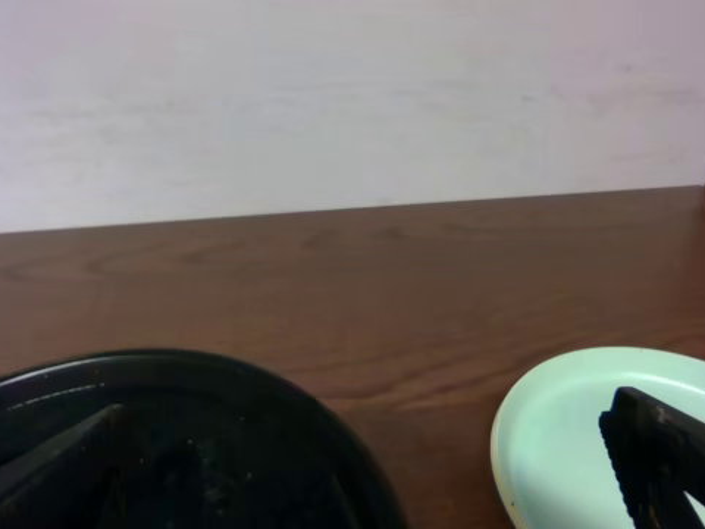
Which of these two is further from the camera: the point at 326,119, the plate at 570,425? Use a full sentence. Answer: Between the point at 326,119 and the plate at 570,425, the more distant from the lens is the point at 326,119.
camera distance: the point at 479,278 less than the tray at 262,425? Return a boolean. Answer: false
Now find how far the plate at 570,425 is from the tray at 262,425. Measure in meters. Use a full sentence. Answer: The straight-line distance between the tray at 262,425 and the plate at 570,425 is 0.198 m.
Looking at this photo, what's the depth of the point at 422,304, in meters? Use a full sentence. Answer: From where the picture was taken, the point at 422,304 is about 0.435 m away.
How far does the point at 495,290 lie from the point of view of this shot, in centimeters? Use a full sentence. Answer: The camera sees the point at 495,290 at a depth of 45.2 cm.
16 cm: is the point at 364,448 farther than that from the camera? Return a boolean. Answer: true
